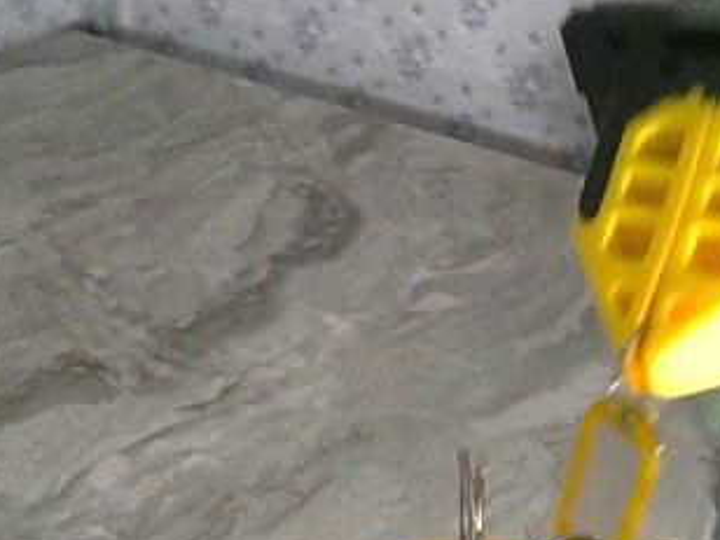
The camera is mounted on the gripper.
[request] What distance separates point x=442, y=510 from the camera?
[reply] It's 464 millimetres away.
[request] From the camera, how far is point x=368, y=475?
[reply] About 482 millimetres from the camera.
[request] How far is point x=599, y=192 from point x=337, y=492?
[reply] Approximately 305 millimetres.
